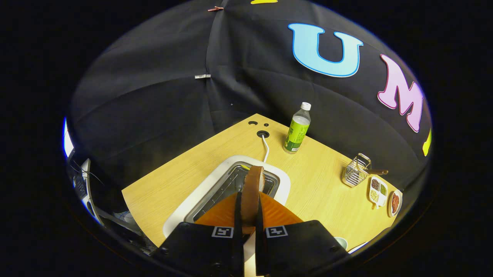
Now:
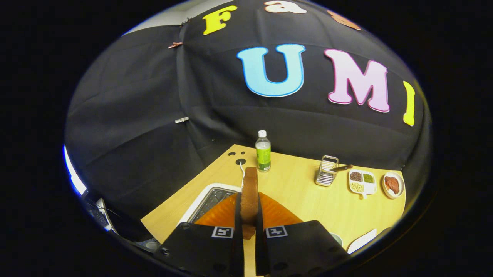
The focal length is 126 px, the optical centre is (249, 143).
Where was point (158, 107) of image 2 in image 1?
[179, 58]
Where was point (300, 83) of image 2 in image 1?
[355, 70]
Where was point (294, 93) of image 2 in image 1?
[345, 77]
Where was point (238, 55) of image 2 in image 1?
[290, 26]
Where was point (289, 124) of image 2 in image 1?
[329, 107]
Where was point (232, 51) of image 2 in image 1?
[282, 21]
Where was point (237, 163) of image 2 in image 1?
[258, 135]
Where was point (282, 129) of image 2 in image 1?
[320, 111]
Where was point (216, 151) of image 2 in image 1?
[234, 117]
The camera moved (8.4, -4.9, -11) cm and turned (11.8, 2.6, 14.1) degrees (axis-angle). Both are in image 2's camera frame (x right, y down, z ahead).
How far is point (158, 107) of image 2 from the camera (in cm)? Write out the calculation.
Match in image 1: (179, 58)
Lens distortion: too large to triangulate
Depth by eye ≈ 60.7 cm
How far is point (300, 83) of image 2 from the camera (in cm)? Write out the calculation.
Match in image 1: (355, 70)
Lens distortion: too large to triangulate
Depth by eye ≈ 47.7 cm
